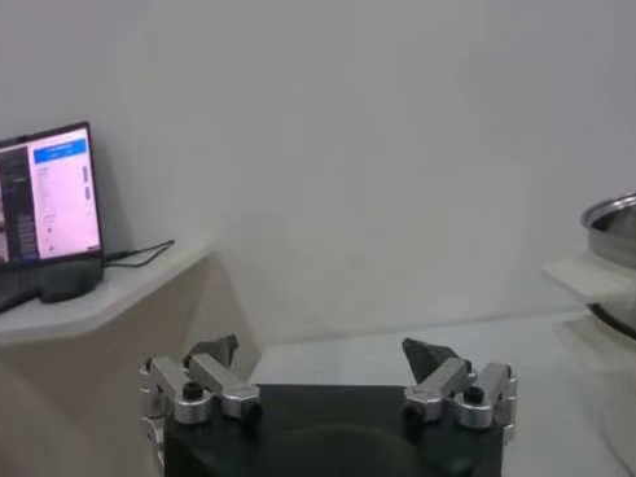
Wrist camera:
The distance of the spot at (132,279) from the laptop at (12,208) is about 14.5 in.
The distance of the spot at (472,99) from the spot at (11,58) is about 31.8 in.
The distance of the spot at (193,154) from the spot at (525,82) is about 21.1 in.
